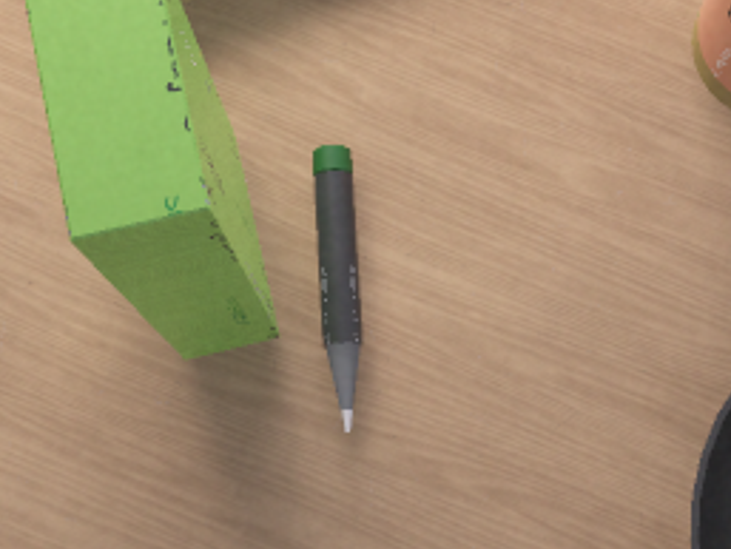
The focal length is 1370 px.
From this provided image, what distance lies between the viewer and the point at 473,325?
56.0 cm

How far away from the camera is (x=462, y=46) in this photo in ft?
1.93

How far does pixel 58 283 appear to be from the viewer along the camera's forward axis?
57.2cm

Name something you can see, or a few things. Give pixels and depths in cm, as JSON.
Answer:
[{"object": "marker", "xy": [339, 268], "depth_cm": 55.2}]

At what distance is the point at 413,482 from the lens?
1.791 ft

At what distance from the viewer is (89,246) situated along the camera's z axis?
0.39 meters

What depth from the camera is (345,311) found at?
548mm
